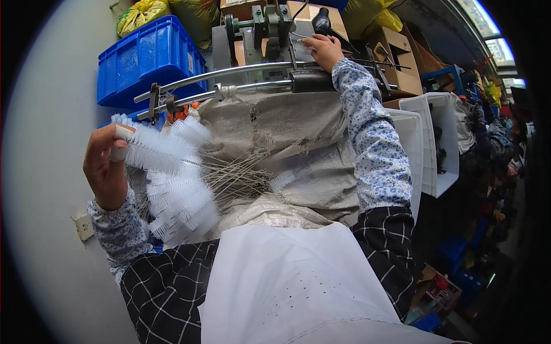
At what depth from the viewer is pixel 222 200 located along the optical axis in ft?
1.452

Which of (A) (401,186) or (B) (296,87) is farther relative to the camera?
(B) (296,87)

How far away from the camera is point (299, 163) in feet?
1.693

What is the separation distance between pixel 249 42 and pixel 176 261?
54.1 cm

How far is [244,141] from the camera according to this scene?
17.25 inches

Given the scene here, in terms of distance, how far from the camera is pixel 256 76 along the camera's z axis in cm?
40.7

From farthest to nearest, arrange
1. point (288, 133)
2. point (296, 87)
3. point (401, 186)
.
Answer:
point (288, 133) → point (296, 87) → point (401, 186)

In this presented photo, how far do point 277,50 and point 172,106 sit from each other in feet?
0.930

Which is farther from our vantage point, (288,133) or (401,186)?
(288,133)

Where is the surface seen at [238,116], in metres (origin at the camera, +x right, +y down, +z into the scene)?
(-0.081, -0.148, 0.425)

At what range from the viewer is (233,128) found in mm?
433

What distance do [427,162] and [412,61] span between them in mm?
794

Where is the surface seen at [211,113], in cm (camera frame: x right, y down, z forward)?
(-15.2, -15.9, 41.4)

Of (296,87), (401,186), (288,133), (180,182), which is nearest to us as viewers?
(401,186)

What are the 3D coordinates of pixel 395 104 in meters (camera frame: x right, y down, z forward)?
(0.753, -0.425, 0.800)

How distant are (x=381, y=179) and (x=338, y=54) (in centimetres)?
26.7

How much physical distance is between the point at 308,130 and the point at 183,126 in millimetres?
309

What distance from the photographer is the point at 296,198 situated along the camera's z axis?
0.453 meters

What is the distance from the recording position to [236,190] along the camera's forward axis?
469 mm

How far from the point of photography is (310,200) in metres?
0.458

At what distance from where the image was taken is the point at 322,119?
1.466 ft

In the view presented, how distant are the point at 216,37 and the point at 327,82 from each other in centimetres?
36.5

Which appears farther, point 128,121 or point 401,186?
point 128,121
